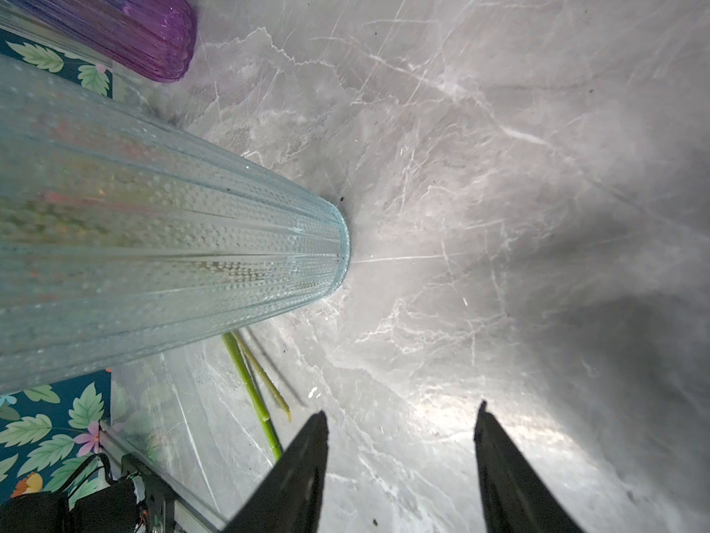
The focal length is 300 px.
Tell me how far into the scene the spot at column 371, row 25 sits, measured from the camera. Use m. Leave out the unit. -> 0.19
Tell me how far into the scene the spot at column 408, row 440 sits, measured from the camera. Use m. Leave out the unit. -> 0.16
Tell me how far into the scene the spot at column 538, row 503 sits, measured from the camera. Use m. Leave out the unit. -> 0.06
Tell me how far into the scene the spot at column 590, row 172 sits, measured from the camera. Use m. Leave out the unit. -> 0.10
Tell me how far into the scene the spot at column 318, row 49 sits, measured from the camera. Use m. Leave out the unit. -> 0.22
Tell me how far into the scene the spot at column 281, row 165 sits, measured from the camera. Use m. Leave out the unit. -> 0.26
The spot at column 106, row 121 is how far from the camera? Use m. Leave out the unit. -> 0.11
